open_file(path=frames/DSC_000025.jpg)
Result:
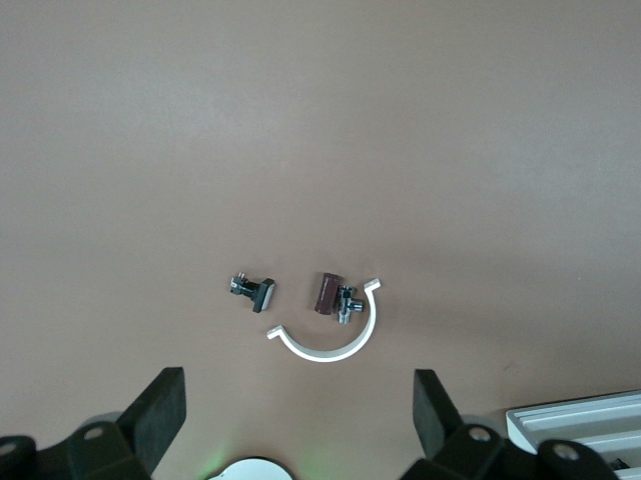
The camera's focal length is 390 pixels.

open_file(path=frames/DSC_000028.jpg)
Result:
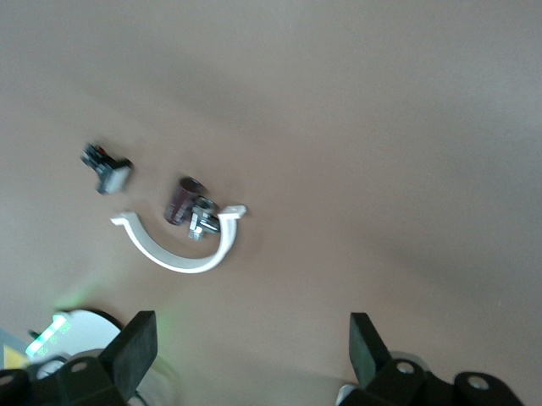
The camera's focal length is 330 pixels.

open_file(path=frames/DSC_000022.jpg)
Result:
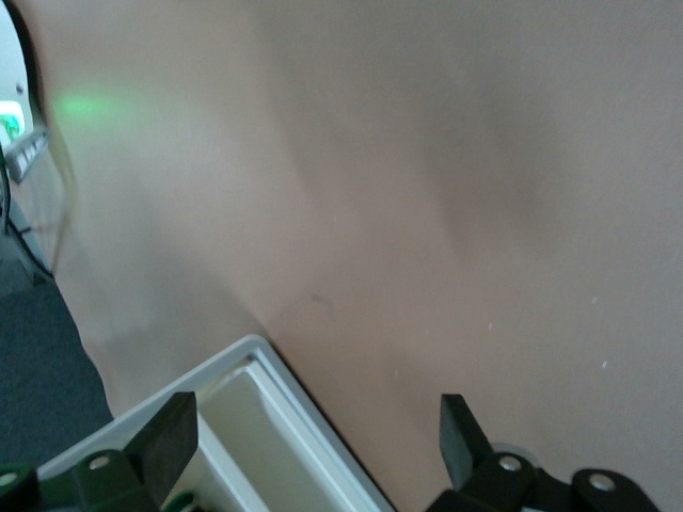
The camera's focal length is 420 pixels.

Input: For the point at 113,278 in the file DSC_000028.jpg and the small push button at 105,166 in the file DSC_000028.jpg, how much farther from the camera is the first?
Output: About 127 millimetres
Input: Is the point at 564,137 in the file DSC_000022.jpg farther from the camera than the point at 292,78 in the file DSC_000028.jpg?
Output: No
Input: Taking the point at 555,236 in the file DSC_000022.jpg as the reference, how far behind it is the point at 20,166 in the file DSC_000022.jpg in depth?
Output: About 335 millimetres
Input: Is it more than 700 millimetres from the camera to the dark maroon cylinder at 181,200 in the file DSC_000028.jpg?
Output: No
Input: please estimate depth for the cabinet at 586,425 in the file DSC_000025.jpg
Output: About 642 millimetres
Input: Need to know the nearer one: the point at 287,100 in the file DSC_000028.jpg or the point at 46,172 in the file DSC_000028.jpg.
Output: The point at 287,100 in the file DSC_000028.jpg
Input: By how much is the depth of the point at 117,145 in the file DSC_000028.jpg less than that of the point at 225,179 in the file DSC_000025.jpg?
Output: 168 millimetres
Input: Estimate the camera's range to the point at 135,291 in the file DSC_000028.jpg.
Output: About 546 millimetres
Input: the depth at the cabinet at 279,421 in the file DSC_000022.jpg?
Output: About 347 millimetres
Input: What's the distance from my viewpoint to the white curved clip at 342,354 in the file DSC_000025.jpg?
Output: About 628 millimetres
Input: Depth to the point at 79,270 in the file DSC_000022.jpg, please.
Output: About 549 millimetres
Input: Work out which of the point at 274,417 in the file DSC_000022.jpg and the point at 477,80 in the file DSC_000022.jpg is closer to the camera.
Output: The point at 477,80 in the file DSC_000022.jpg
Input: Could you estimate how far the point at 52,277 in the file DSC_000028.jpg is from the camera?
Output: About 590 millimetres
